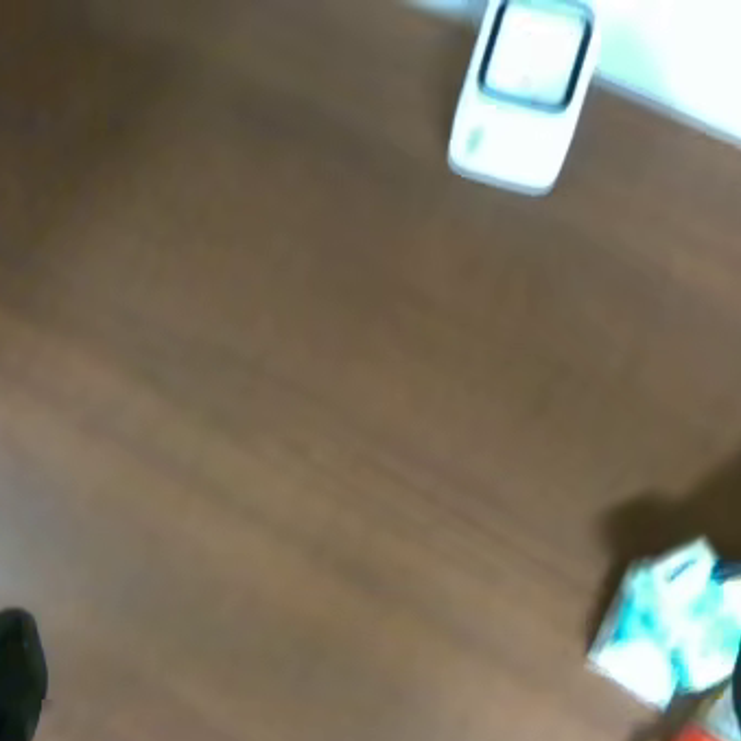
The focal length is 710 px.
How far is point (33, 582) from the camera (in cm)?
48.5
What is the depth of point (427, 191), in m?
0.588
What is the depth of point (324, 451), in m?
0.518
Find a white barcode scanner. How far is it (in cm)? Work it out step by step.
Location: (530, 75)
Edge pixels: (469, 73), (580, 105)
Size in pixels = sqrt((580 - 469)**2 + (105 - 73)**2) = 116 px
Actual size ~ 8.8 cm
Depth = focal length * actual size / size in pixels = 710 * 8.8 / 116 = 53.9 cm
